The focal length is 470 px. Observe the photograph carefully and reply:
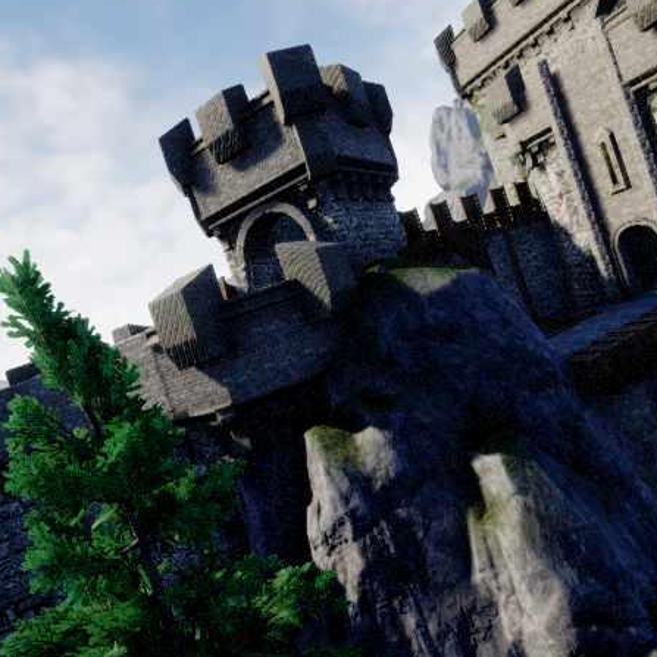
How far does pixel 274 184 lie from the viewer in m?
14.8

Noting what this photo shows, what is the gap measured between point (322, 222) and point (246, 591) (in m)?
10.9

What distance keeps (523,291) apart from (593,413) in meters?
10.8

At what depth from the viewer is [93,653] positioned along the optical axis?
6.23 metres

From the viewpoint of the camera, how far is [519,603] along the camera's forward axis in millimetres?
9205

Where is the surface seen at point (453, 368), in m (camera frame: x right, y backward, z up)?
(3.21, -12.07, -0.99)

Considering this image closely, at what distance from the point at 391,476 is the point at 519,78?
66.9 feet

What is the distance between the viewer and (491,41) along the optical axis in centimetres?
2625

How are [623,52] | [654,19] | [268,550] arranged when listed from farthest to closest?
1. [623,52]
2. [654,19]
3. [268,550]

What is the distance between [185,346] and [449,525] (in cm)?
714

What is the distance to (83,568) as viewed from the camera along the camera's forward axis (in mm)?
6331

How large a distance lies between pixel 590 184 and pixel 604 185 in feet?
2.20

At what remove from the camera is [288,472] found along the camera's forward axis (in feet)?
39.9

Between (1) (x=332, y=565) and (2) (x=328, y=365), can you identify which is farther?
(2) (x=328, y=365)

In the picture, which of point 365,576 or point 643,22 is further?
point 643,22

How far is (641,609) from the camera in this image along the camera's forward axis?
877 cm

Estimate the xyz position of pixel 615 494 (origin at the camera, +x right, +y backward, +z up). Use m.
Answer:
(6.72, -11.04, -3.87)

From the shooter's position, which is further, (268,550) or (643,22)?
(643,22)

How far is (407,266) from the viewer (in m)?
14.3

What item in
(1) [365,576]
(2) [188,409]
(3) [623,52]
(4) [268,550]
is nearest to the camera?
(1) [365,576]

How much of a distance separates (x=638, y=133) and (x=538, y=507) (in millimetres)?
15990

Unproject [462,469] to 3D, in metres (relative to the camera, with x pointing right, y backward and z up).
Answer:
(2.97, -10.51, -3.11)

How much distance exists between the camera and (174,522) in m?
7.07
